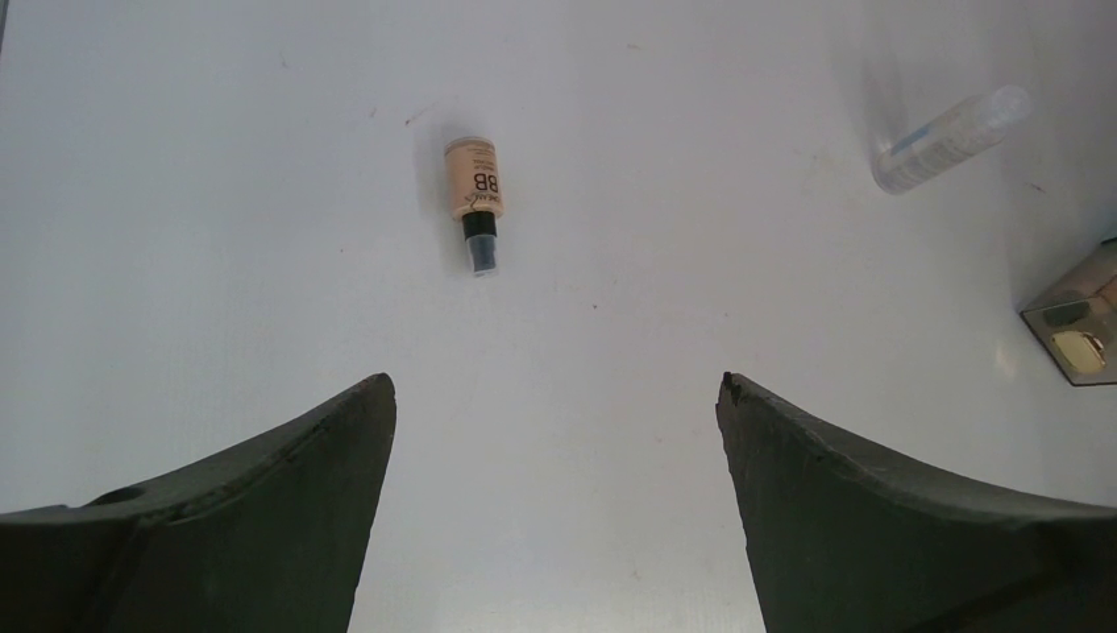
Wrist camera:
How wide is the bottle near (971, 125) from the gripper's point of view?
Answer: around 0.038m
